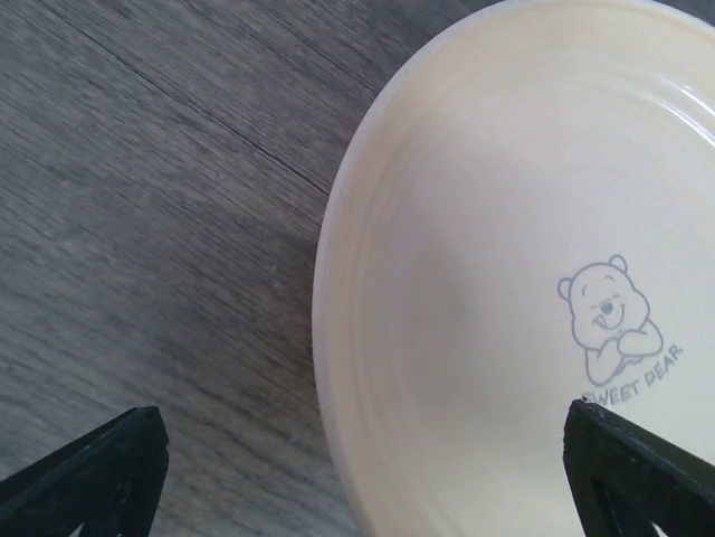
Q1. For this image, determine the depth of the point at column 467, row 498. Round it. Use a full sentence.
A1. The picture puts the point at column 467, row 498 at a depth of 5 inches.

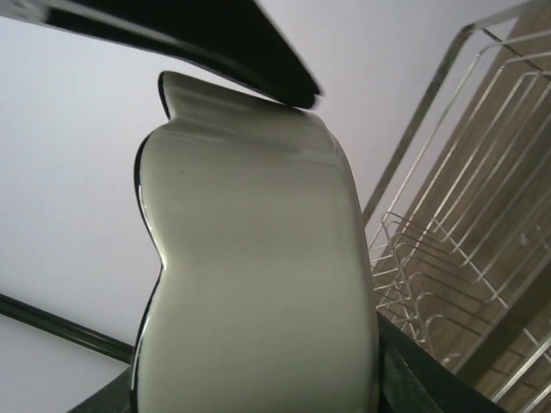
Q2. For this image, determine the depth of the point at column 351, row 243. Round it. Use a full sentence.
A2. The picture puts the point at column 351, row 243 at a depth of 3 inches.

